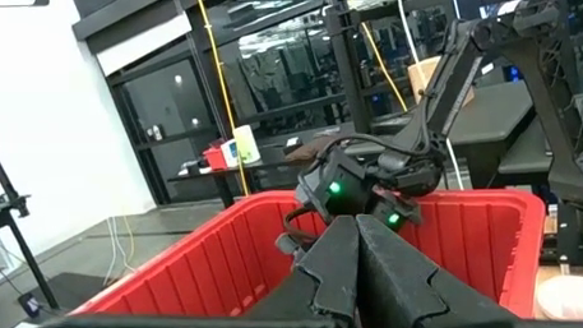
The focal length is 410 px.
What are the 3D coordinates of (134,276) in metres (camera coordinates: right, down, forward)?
(-0.191, 0.137, 0.517)

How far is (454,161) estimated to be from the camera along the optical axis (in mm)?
1008

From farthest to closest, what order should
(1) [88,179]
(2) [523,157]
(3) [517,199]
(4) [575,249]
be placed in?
(1) [88,179] > (2) [523,157] > (4) [575,249] > (3) [517,199]

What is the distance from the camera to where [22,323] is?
3.051 metres

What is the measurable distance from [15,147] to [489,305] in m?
5.077

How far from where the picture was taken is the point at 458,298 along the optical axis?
0.061 meters

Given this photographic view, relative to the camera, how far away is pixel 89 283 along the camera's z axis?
11.779 ft

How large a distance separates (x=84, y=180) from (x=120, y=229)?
0.694 m

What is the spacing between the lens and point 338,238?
0.287ft

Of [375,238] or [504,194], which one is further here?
[504,194]

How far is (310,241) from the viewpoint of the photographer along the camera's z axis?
1.749ft

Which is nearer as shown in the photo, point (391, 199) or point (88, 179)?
point (391, 199)

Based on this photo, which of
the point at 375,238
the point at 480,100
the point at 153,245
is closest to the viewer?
the point at 375,238

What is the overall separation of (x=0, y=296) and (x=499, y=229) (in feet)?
14.081

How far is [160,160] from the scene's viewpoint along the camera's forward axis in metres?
5.640

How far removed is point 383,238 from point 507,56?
0.568 metres

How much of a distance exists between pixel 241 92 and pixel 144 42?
131.4 centimetres

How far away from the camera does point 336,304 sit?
0.060 metres

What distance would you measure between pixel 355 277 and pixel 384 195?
0.438 meters

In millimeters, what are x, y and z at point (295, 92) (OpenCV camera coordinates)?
(50, -804, 4657)

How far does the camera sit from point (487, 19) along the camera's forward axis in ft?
1.629

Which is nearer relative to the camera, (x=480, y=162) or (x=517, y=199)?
(x=517, y=199)

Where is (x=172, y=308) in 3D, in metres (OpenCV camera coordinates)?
(-0.154, 0.188, 0.548)
